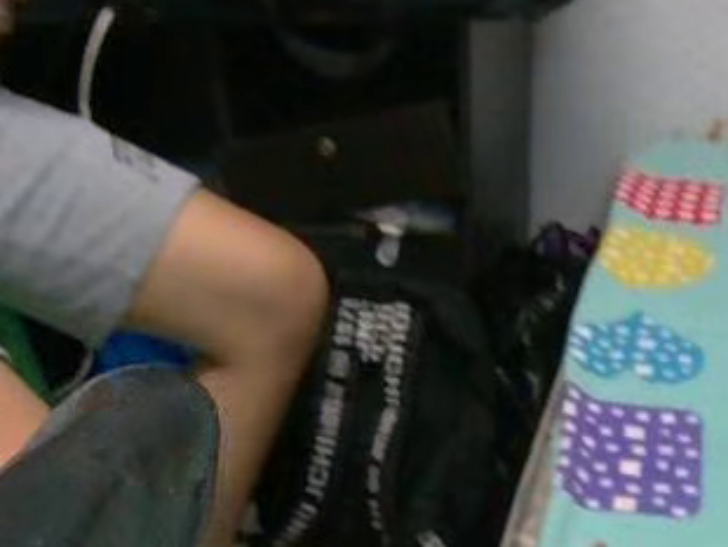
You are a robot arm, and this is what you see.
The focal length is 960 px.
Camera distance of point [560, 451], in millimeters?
712 mm
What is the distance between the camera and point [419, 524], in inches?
44.1 in
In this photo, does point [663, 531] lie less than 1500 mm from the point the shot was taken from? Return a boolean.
true
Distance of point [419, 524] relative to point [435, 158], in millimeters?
437 mm
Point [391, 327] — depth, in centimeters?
115.5 cm
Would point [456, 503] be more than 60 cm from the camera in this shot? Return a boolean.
true
